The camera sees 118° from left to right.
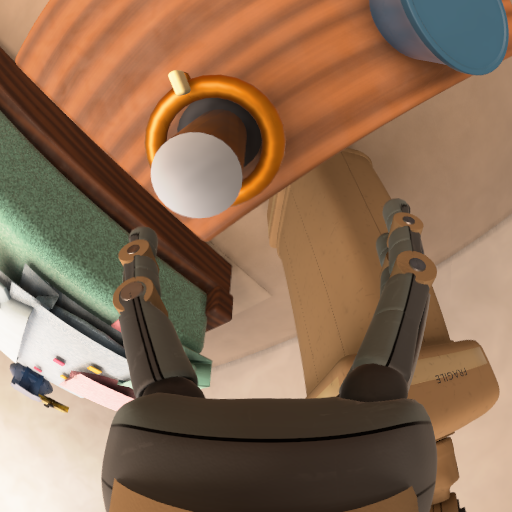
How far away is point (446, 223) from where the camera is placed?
1.216m

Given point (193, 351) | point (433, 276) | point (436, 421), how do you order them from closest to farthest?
point (433, 276), point (436, 421), point (193, 351)

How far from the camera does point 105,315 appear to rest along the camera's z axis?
2.581ft

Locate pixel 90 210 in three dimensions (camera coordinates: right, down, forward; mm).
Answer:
(-646, -178, 813)

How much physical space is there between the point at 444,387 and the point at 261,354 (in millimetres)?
1945

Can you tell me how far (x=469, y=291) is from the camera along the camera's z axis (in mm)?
1163

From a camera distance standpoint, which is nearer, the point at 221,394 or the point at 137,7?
the point at 137,7

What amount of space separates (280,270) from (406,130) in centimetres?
101.6

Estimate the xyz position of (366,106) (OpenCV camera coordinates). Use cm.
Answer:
(11.8, -16.0, 21.5)

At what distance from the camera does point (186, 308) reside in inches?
40.06

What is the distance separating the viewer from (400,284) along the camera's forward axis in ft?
0.204

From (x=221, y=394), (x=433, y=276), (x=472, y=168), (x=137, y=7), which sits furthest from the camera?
(x=221, y=394)

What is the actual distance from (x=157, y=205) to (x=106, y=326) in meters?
0.594

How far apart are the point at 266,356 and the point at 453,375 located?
74.34 inches

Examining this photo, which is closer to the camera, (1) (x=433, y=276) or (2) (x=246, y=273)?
(1) (x=433, y=276)

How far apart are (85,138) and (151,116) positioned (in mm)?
1048

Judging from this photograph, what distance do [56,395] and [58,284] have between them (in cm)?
267.0

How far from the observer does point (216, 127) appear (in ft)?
0.459

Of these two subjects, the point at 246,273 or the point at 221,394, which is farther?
the point at 221,394

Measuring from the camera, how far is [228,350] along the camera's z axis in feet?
6.763

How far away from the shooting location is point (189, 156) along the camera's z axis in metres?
0.130

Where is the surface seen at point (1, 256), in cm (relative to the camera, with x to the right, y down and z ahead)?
(-97.6, 0.2, 59.7)

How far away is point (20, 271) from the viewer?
646mm
